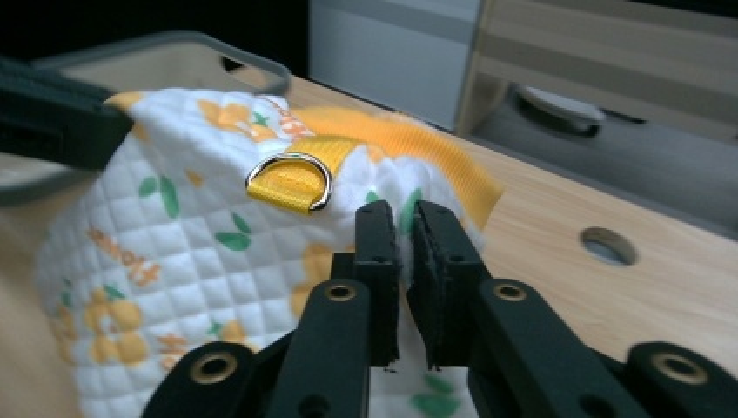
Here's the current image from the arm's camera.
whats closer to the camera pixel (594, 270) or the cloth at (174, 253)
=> the cloth at (174, 253)
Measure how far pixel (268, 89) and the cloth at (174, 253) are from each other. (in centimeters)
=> about 26.5 cm
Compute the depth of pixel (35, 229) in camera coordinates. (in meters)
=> about 0.249 m
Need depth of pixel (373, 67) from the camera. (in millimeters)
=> about 1471 mm
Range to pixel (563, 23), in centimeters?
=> about 113.7 cm
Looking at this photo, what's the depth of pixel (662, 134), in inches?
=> about 66.7 in
